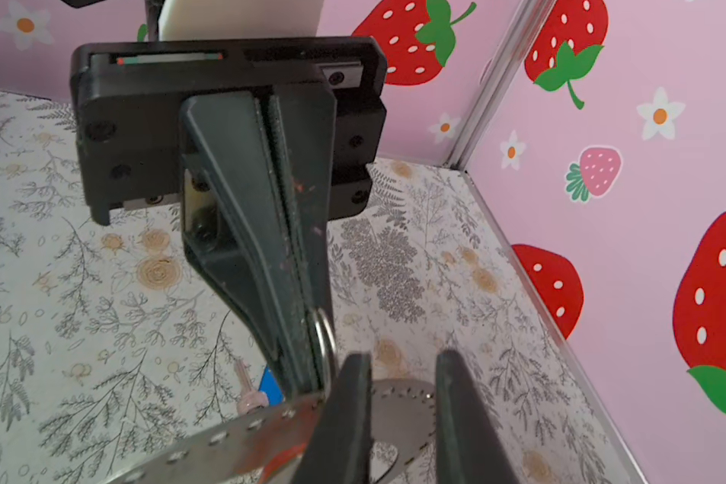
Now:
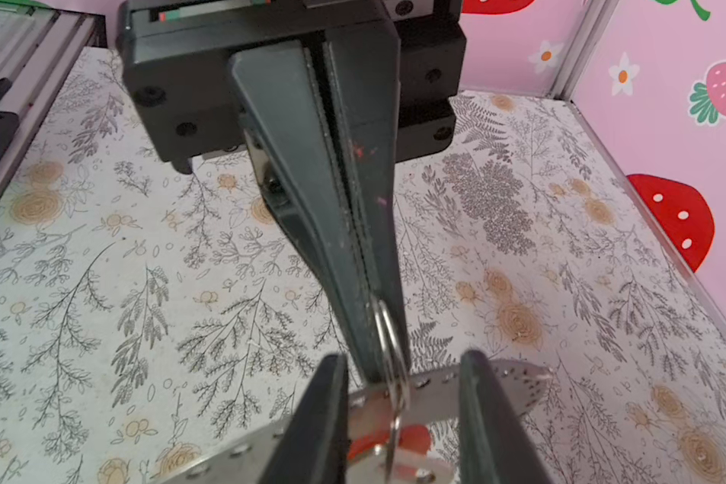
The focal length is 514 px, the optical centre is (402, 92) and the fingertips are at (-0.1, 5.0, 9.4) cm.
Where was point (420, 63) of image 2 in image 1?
[346, 129]
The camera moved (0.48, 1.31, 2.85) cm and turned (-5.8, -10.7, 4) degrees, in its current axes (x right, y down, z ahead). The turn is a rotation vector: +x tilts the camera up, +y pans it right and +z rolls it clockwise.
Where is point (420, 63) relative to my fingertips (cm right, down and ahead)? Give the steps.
Same point in image 1: (346, 129)
Lens distortion: small, but non-square pixels can throw off triangulation
Depth ≈ 17.2 cm
Right of the camera = (x - centre x) · depth / focal length = (420 - 402) · 17.2 / 514 = 0.6 cm
Down from the camera = (y - centre y) · depth / focal length = (63 - 92) · 17.2 / 514 = -1.0 cm
From the fingertips = (right, down, depth) - fingertips = (0.6, -1.0, 17.2) - (-0.1, 5.0, 9.4) = (0.7, -6.0, 7.8) cm
Would the fingertips close on that exact spot? no
